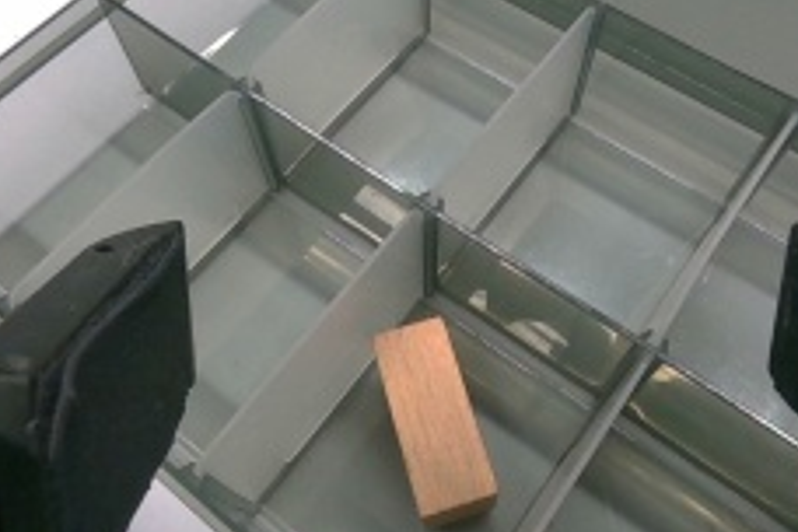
- longest extent of the small light wooden block located at 432,421 (cm): 4
- camera depth of the box located at 341,8 (cm): 18
- 3D distance between the box located at 341,8 and the small light wooden block located at 432,421 (cm): 9
